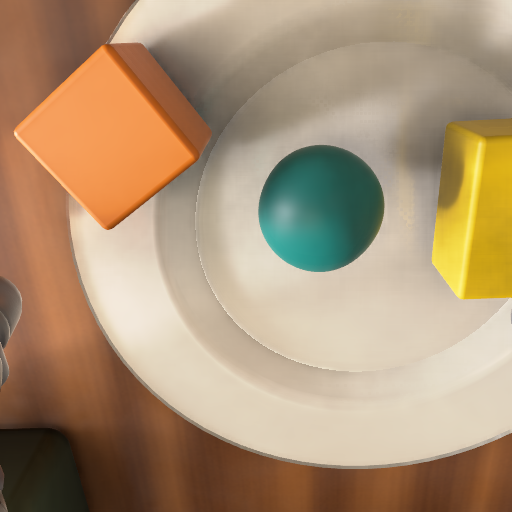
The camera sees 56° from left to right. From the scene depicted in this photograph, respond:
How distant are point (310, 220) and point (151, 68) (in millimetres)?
61

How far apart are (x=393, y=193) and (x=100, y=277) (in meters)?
0.114

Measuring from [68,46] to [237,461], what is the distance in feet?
0.654

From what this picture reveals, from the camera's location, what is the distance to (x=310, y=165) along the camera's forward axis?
13.2 cm

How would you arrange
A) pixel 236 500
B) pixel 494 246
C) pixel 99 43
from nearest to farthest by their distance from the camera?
pixel 494 246, pixel 99 43, pixel 236 500

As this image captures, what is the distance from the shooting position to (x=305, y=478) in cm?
24.6

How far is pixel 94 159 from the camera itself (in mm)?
124

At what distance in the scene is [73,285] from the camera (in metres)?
0.202

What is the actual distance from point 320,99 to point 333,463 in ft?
0.515

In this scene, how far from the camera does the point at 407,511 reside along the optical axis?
0.255m

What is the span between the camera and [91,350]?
215mm

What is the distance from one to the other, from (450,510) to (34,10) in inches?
11.59

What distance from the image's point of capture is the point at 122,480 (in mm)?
249

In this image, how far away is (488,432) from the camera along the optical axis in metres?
0.208

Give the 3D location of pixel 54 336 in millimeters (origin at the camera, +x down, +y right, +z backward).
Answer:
(36, -89, -212)

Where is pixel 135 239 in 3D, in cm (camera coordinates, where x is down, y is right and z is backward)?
(-0.6, -4.4, -17.5)

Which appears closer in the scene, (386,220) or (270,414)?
(386,220)

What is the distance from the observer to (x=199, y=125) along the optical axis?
0.143m

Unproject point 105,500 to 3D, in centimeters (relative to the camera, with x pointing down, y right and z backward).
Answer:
(13.0, -8.0, -25.5)

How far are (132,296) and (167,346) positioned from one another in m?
0.026

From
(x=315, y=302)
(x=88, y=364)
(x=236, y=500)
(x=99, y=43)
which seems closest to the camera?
(x=99, y=43)

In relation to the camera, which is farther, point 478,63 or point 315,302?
point 315,302

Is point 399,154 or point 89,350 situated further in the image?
point 89,350
